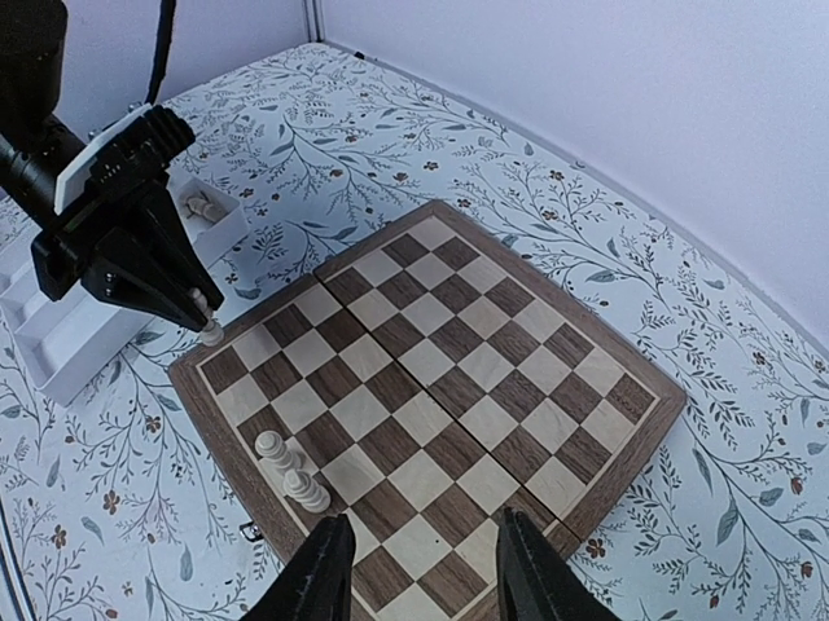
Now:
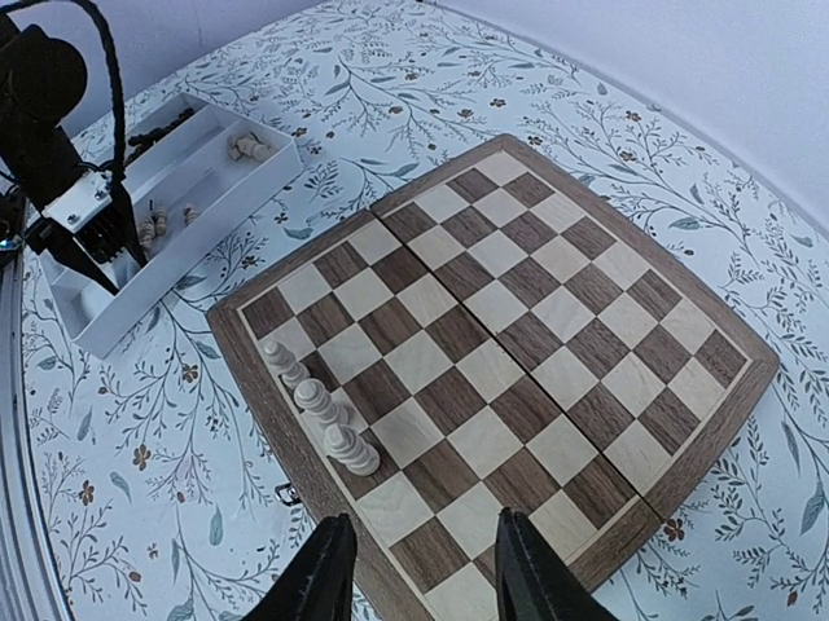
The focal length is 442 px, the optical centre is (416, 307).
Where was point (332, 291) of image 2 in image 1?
[281, 350]
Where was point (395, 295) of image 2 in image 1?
[338, 354]
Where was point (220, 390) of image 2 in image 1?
[183, 439]
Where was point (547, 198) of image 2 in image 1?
[472, 261]
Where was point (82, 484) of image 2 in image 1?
[54, 528]
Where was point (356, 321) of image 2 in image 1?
[304, 377]
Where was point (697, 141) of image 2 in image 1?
[616, 197]
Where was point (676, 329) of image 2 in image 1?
[589, 375]
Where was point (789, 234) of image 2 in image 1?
[701, 279]
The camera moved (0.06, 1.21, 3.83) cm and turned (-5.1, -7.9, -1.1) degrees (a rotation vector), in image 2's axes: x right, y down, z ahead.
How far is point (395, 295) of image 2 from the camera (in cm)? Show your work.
Match in image 1: (338, 354)
Lens distortion: small
Corrected for the turn = (338, 354) rotated by (5.1, 7.9, 1.1) degrees = (400, 313)
Parallax in y = 313 − 295 = 18 px
Pixels from centre = 313 − 307 = 6 px
Depth = (focal length × move down − pixels from centre × move ahead) / parallax = (442 × 1.21 − 6 × 3.83) / 18 = (534.82 − 22.98) / 18 = 511.84 / 18 = 28.4 cm
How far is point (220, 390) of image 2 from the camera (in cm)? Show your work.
Match in image 1: (183, 439)
Lens distortion: too large to triangulate
Depth by eye ≈ 28.6 cm
